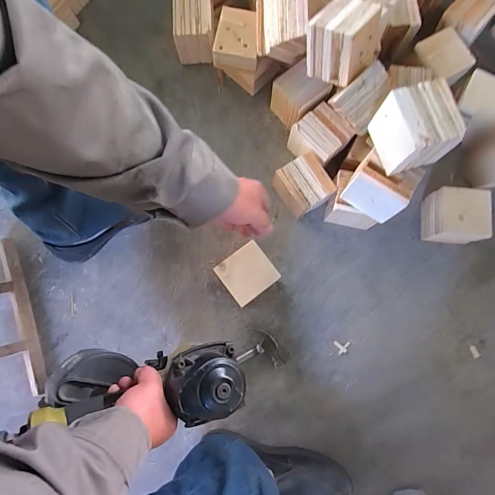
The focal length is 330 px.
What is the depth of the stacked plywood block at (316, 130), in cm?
66.3
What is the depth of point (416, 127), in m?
0.451
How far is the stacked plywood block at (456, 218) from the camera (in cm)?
64.9
